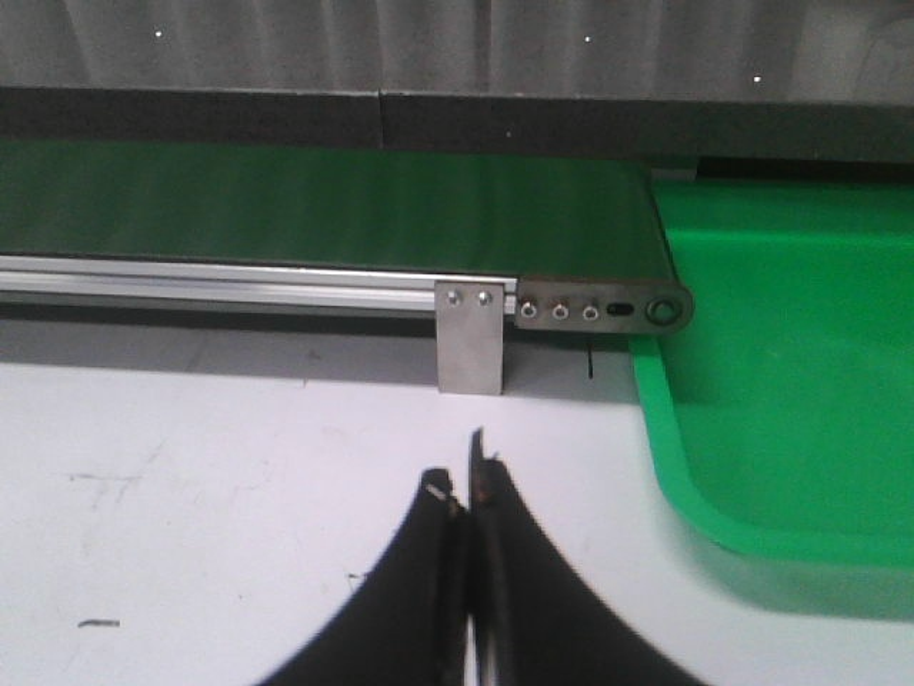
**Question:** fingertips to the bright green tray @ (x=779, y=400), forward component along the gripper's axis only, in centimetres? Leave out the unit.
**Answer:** 22.6

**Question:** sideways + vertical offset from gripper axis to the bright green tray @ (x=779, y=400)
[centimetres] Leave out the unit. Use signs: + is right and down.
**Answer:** [16.1, 9.0]

